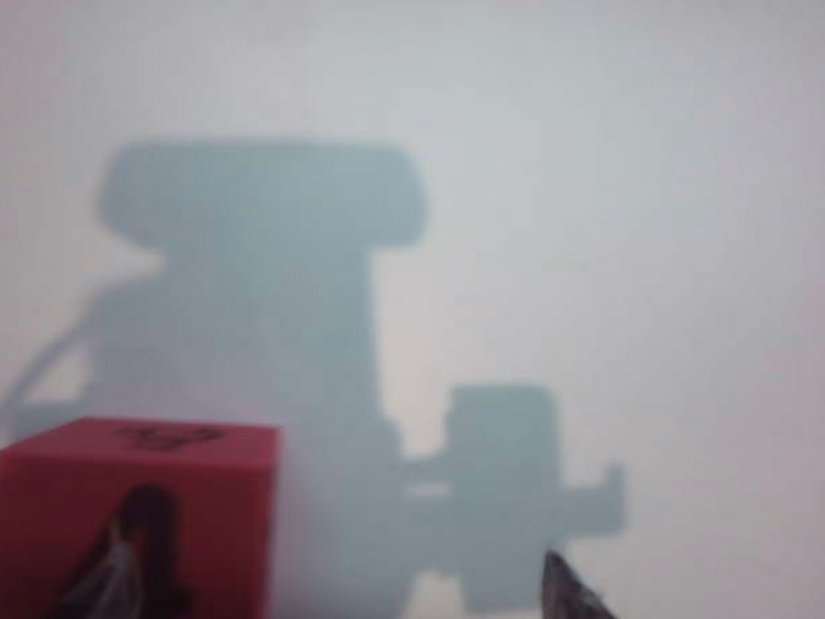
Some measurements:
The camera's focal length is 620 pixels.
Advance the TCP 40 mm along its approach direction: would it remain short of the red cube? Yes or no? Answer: no
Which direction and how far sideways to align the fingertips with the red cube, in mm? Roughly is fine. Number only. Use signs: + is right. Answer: -33
